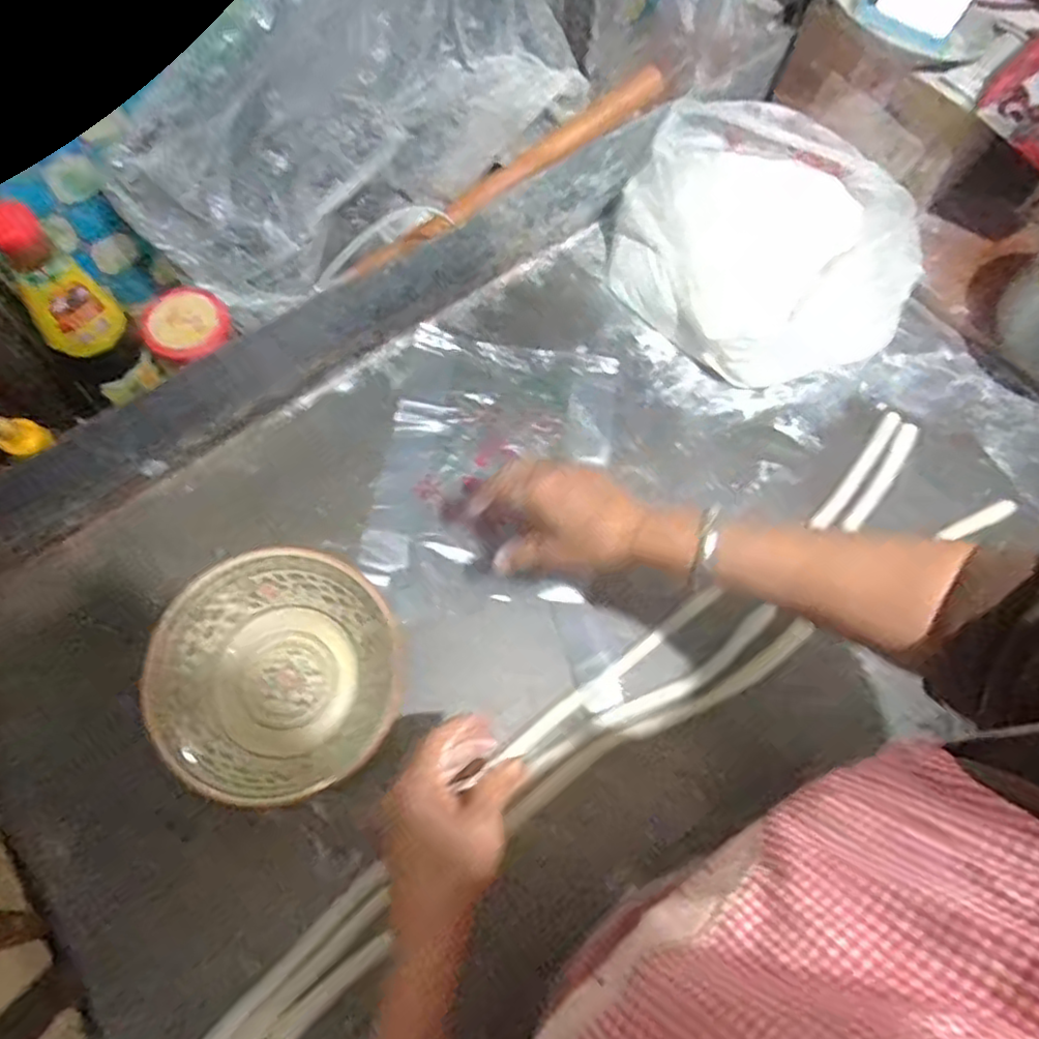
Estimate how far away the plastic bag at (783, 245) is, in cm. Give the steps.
Opposite edges: (607, 249), (922, 249)
True span ≈ 32.6 cm
Span in the image = 922 - 607 = 315 px
Focal length ≈ 700 px
Distance from the camera = focal length × true span / span in the image = 700 × 32.6 / 315 = 72.4 cm
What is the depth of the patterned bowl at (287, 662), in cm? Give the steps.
Opposite edges: (138, 684), (403, 684)
True span ≈ 21.9 cm
Span in the image = 403 - 138 = 265 px
Distance from the camera = focal length × true span / span in the image = 700 × 21.9 / 265 = 57.8 cm
